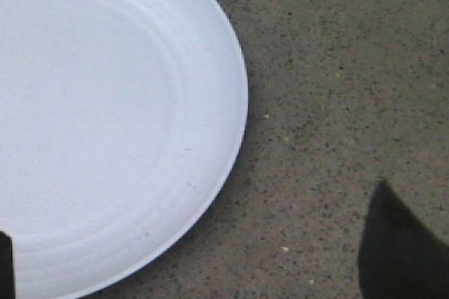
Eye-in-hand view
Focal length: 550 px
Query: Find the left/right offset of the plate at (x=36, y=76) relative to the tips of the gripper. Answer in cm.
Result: 8.2 centimetres left
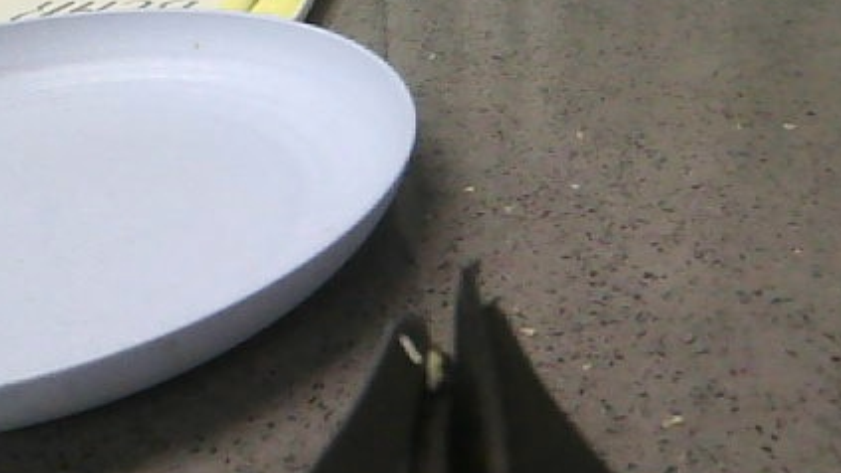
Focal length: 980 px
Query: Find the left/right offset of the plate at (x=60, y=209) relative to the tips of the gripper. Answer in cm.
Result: 12.4 centimetres left
